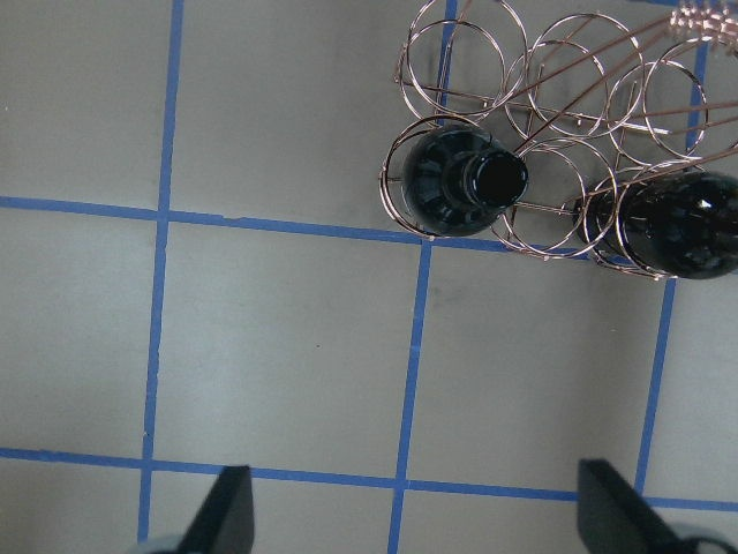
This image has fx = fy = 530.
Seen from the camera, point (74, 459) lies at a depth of 51 cm.
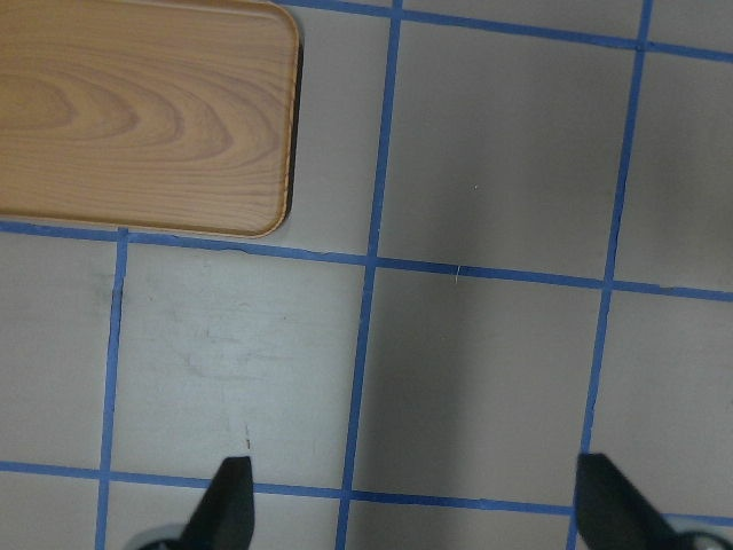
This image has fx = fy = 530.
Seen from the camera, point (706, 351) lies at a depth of 55 cm.
